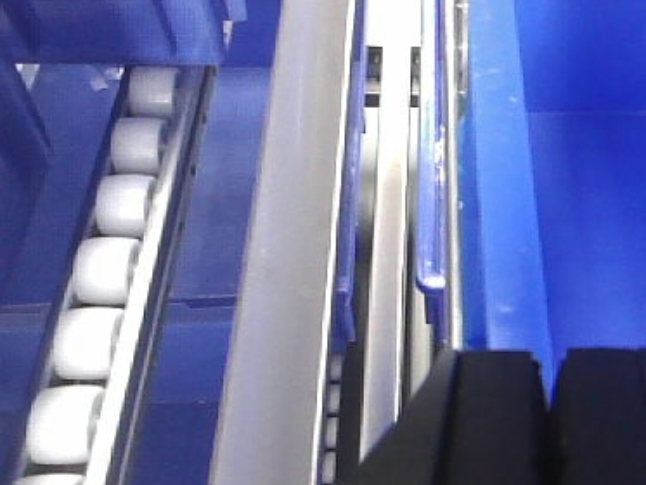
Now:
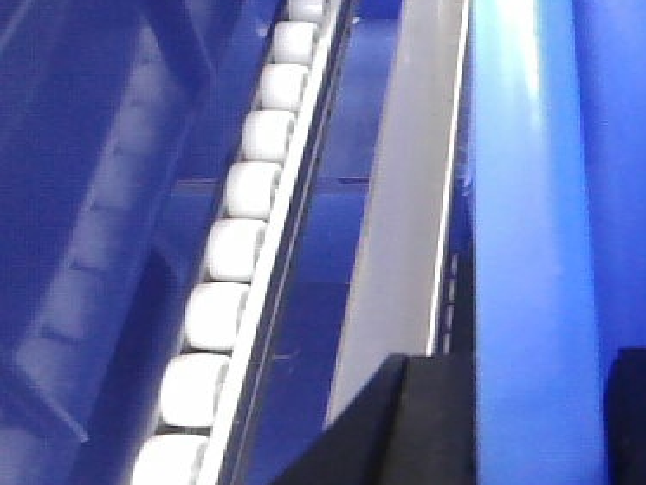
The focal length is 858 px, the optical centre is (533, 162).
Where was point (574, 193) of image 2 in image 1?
moved
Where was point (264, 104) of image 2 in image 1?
[70, 333]
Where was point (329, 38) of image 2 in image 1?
[162, 220]
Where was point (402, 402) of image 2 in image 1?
on the gripper
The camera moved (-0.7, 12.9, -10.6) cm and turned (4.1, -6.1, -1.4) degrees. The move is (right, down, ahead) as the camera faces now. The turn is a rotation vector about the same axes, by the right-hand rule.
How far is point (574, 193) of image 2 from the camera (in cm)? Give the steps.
In image 1: it moved, so can't triangulate
Depth ≈ 10.7 cm
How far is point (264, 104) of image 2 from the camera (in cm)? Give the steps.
In image 1: (70, 333)
Lens distortion: small
Without the rotation = (70, 333) rotated by (-4.1, 6.1, 1.4) degrees = (171, 378)
Disparity in y = 378 - 104 = 274 px
Pixels from centre = 378 - 162 = 216 px
Depth = (focal length · move down - pixels from centre · move ahead) / disparity = (858 · 12.9 - 216 · (-10.6)) / 274 = (11068.2 - (-2289.6)) / 274 = 13357.8 / 274 = 48.8 cm
